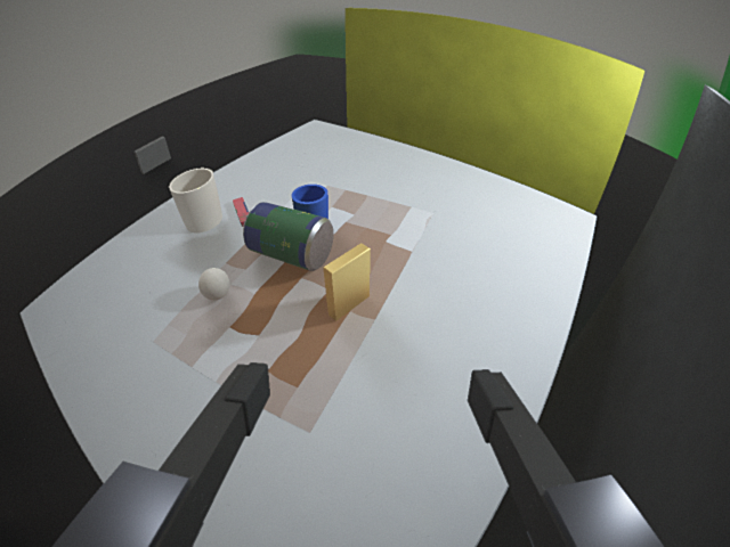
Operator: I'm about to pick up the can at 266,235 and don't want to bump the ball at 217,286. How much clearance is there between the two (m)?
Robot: 0.053
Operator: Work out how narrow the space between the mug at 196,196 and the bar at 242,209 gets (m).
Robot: 0.024
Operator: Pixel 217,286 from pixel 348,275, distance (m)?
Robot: 0.172
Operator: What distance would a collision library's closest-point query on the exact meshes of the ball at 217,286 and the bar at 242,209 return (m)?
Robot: 0.128
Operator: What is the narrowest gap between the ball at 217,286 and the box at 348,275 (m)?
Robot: 0.136
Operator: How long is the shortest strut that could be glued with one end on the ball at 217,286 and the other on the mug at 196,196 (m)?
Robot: 0.132
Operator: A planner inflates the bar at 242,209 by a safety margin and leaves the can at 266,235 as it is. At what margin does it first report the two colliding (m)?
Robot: 0.051
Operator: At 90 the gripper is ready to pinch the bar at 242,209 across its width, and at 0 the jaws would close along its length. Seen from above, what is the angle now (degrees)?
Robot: 61
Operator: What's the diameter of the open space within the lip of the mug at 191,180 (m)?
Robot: 0.070
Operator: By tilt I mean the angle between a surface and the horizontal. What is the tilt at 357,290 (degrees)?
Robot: 90
